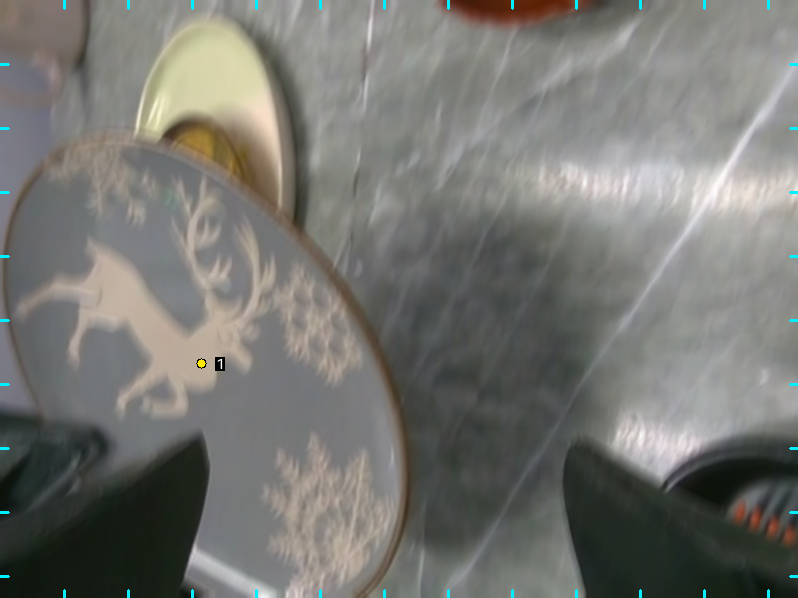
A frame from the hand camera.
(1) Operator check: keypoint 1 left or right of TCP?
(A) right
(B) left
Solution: B
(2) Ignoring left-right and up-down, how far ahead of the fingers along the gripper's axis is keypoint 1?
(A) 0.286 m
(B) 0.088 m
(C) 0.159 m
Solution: B
